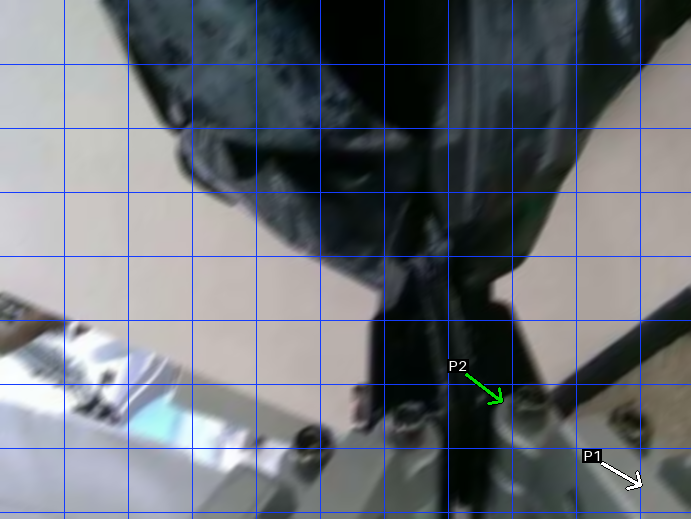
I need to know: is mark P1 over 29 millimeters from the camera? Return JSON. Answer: {"result": true}
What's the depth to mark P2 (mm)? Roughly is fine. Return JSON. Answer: {"result_mm": 93}
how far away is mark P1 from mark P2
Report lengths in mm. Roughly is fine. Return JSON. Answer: {"result_mm": 31}
